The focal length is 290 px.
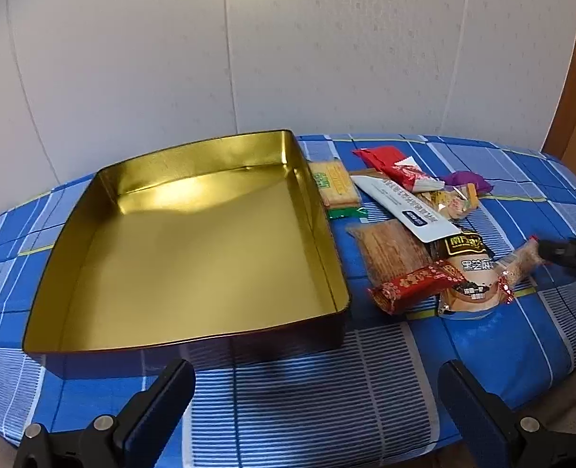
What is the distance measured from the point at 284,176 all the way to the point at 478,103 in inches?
17.80

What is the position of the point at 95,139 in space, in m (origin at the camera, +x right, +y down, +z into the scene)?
(-0.357, -0.186, 0.434)

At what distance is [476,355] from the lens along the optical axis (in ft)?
0.608

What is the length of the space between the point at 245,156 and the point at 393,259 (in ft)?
0.792

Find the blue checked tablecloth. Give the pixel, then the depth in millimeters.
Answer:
(299,399), 176 millimeters

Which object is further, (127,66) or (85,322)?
(127,66)

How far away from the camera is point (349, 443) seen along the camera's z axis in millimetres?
150

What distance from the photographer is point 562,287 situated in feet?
0.724

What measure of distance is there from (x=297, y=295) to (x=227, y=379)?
0.298ft

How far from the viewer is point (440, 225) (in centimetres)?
24.3

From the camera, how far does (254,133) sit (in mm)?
363

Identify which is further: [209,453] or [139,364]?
[139,364]

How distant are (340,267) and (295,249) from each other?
0.091m

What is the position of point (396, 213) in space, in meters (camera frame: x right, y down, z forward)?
(0.104, -0.022, 0.269)

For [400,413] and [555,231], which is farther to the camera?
[555,231]

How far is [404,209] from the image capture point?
0.271 metres

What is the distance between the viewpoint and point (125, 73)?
0.371 metres

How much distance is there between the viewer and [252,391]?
18.3 centimetres
